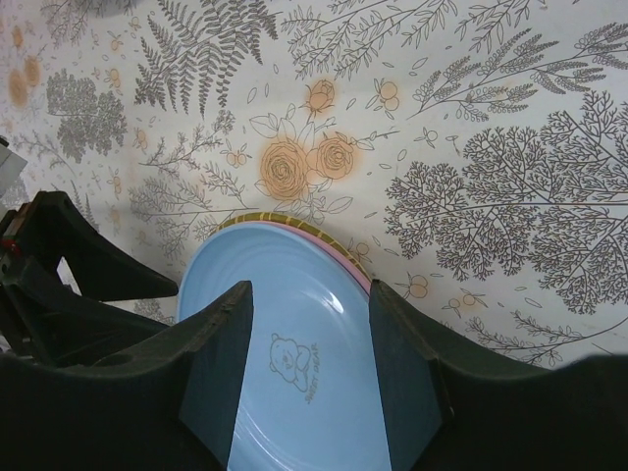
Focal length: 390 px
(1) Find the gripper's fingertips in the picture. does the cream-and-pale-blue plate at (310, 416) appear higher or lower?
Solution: lower
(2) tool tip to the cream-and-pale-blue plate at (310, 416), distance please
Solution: 5.9 inches
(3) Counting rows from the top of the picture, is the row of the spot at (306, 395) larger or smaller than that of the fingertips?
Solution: larger
